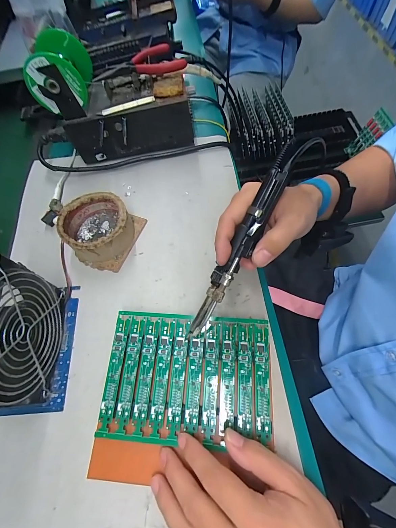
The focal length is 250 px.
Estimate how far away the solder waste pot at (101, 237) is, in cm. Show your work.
Edge pixels: (62, 207), (132, 248)
True span across the view ≈ 10.5 cm
Span in the image = √((132 − 62)² + (248 − 207)²) = 81 px
Depth = focal length × true span / span in the image = 250 × 10.5 / 81 = 32.4 cm
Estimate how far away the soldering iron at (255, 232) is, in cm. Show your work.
Edge pixels: (324, 140), (187, 335)
True span across the view ≈ 22.7 cm
Span in the image = √((324 − 187)² + (335 − 140)²) = 238 px
Depth = focal length × true span / span in the image = 250 × 22.7 / 238 = 23.8 cm
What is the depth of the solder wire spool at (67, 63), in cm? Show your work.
Edge pixels: (57, 28), (57, 115)
True span across the view ≈ 11.3 cm
Span in the image = 115 − 28 = 87 px
Depth = focal length × true span / span in the image = 250 × 11.3 / 87 = 32.5 cm
